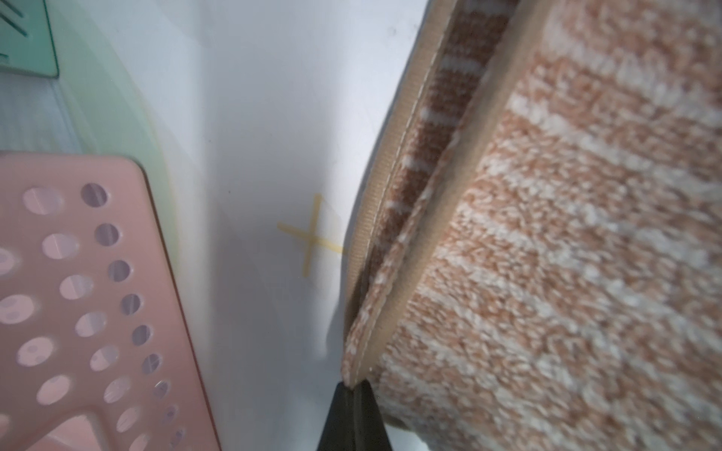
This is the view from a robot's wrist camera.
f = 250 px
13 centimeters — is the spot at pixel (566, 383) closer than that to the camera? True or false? True.
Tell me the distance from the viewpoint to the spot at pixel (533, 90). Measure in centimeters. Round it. 6 centimeters or so.
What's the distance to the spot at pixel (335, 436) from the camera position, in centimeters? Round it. It's about 6 centimeters away.
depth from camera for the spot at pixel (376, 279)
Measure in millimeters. The spot at pixel (376, 279) sits about 82 millimeters away.
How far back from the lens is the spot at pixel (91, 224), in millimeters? It's 97 millimeters away.
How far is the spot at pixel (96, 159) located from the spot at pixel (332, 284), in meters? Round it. Just about 0.11 meters.
